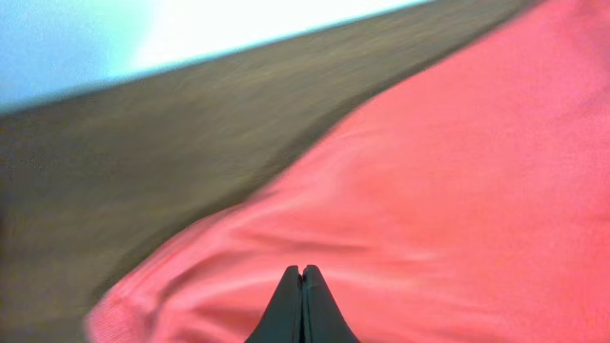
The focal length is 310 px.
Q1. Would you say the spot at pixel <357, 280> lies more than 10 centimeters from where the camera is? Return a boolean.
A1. True

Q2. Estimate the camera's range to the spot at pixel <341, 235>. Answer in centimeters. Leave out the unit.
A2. 18.3

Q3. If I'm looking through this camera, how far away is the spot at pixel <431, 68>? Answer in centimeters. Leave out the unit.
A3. 19.5

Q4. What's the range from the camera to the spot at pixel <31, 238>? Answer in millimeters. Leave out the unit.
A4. 205

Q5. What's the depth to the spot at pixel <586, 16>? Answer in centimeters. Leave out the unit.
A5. 19.0

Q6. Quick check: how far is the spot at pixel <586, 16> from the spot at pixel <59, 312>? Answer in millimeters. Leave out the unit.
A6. 378

